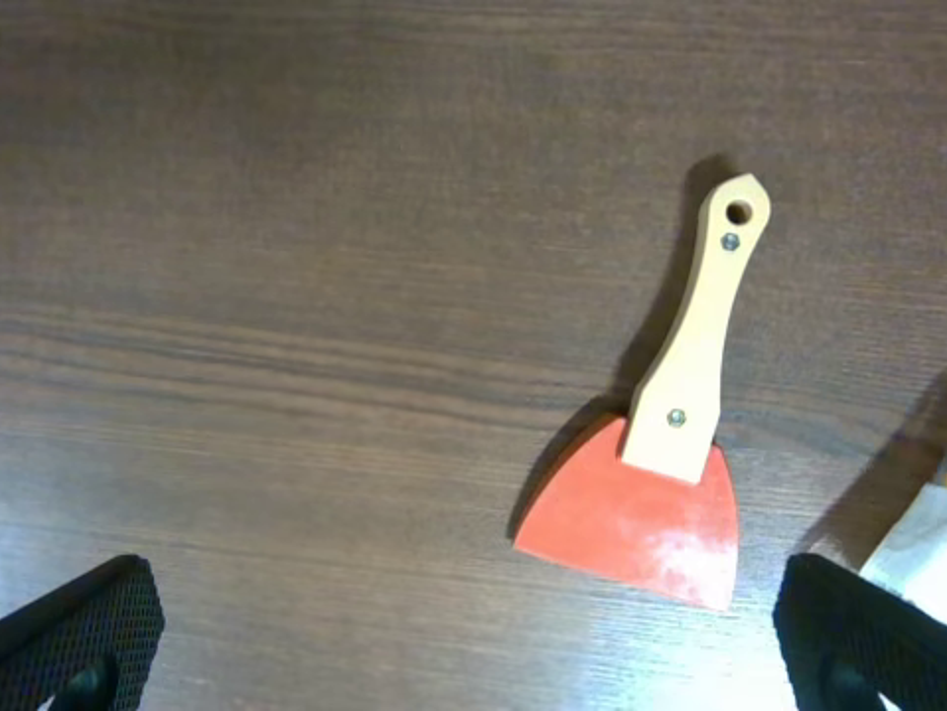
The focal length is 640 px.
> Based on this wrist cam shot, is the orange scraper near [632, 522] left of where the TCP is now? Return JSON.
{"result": false}
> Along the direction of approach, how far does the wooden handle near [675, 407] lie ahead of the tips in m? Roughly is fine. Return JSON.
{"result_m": 0.16}
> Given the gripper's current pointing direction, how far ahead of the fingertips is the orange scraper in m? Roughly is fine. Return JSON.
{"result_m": 0.15}
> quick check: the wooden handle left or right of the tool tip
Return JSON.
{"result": "right"}
